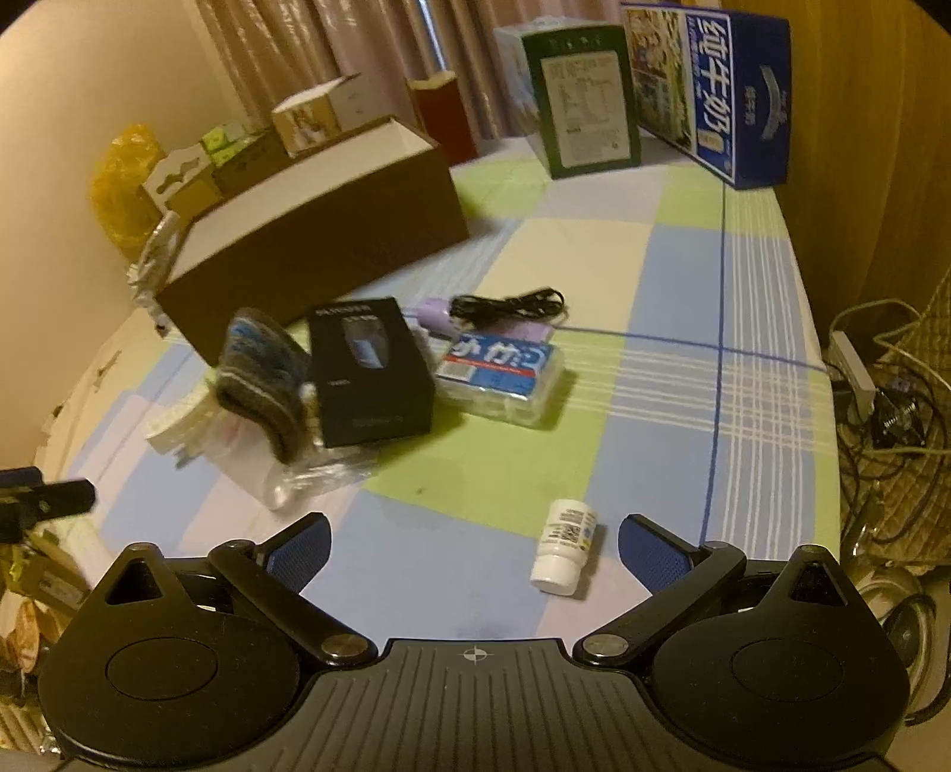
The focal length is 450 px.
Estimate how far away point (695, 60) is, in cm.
35.8
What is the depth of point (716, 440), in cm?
25.9
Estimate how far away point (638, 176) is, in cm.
48.6
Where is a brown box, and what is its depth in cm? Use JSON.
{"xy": [368, 205], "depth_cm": 40.5}
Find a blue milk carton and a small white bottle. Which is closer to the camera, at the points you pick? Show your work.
Blue milk carton: at (711, 70), depth ≈ 34.2 cm
Small white bottle: at (569, 526), depth ≈ 22.4 cm
Comparison: 22.4 < 34.2
Closer: small white bottle
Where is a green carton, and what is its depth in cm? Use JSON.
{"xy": [566, 70], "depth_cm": 39.9}
